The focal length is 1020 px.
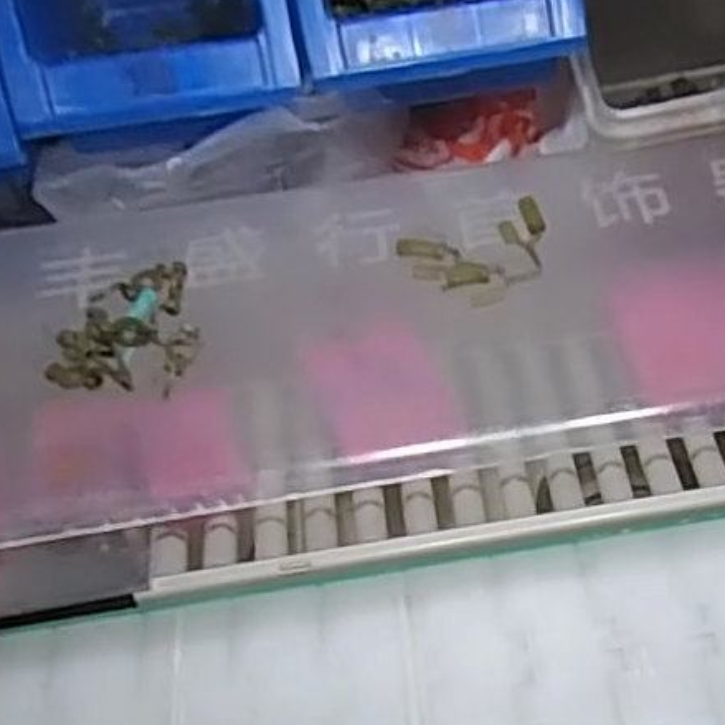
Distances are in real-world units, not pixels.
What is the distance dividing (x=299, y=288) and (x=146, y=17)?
18.3 centimetres

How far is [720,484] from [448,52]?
9.09 inches

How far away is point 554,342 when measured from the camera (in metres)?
0.54

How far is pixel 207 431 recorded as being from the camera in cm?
52.2

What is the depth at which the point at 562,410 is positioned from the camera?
1.692 feet

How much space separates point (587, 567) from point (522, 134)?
247 mm

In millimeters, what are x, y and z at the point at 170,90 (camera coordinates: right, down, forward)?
(-78, -112, 496)

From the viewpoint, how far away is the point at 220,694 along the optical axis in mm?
410

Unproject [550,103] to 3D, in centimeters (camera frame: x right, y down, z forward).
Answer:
(10.5, -13.5, 57.7)

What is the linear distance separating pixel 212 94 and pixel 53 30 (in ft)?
0.33

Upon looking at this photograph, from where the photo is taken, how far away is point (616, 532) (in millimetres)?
436

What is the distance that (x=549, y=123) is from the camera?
57.6cm

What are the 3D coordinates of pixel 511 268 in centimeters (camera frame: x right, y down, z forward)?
(6.2, -3.7, 42.6)

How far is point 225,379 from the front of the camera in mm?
535

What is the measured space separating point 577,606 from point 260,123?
0.26 meters

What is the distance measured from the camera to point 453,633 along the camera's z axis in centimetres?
41.1

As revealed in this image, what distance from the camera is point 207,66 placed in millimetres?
492
